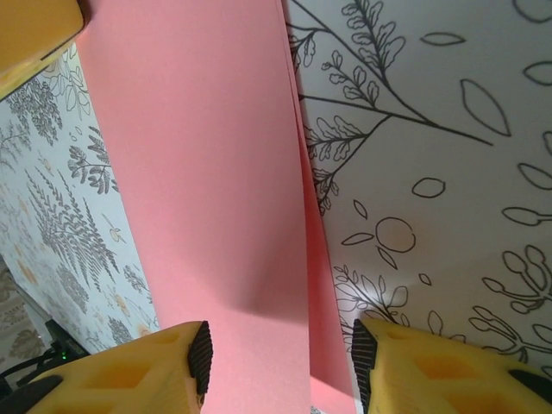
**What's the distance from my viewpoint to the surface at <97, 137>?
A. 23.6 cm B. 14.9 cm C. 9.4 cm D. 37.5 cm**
B

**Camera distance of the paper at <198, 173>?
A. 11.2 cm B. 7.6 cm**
A

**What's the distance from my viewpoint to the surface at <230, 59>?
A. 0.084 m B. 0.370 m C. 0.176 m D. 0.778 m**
A

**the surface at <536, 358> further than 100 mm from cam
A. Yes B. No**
B

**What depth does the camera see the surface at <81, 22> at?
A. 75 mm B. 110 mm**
B

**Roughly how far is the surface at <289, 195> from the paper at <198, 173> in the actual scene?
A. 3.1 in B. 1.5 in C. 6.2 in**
B

